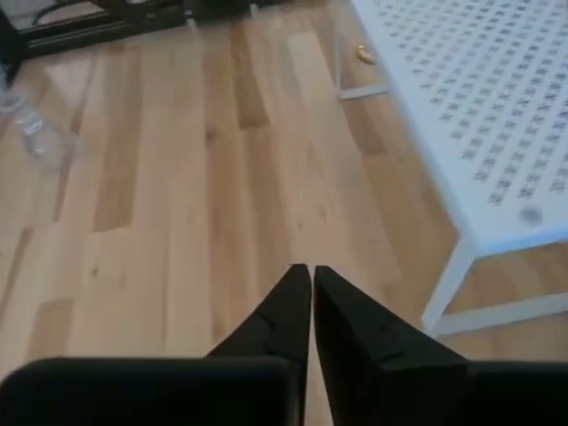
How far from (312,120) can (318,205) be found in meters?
0.129

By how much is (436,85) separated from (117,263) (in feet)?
1.086

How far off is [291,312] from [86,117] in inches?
22.25

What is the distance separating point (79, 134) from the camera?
521 mm

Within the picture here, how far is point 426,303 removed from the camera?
32.8 cm

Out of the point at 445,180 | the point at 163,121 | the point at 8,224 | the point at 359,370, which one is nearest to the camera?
the point at 359,370

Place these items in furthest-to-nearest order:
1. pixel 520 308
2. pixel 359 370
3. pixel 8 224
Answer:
pixel 8 224
pixel 520 308
pixel 359 370

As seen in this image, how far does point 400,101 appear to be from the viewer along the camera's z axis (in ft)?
0.830

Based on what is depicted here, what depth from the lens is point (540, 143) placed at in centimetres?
21.8

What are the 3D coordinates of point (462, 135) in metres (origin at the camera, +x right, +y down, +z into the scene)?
(0.103, -0.045, 0.227)

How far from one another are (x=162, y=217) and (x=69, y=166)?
0.170 meters

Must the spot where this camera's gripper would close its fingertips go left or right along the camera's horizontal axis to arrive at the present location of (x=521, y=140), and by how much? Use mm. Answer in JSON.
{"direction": "right", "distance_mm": 126}

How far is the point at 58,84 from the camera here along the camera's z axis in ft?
1.961

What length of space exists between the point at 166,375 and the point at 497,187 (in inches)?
8.34

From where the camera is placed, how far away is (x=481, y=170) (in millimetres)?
212

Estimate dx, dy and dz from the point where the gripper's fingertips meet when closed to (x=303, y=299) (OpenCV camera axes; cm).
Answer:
(-0.4, -0.1, -2.9)

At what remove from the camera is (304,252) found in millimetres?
372

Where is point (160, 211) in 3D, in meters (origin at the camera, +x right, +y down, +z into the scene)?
(-0.137, -0.002, 0.425)

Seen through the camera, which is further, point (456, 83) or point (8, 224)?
point (8, 224)

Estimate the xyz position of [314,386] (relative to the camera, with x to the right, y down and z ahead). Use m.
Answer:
(0.023, 0.135, 0.299)

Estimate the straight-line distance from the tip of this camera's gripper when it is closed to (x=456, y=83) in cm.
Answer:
20.7

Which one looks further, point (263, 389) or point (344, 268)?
point (344, 268)

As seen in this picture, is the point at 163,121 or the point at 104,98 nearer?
the point at 163,121

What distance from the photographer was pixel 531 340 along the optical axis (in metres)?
0.301

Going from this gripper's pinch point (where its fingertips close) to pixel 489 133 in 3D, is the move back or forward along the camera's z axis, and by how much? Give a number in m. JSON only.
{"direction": "forward", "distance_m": 0.118}

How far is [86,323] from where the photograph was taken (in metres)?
0.355

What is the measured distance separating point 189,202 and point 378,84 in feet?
0.914
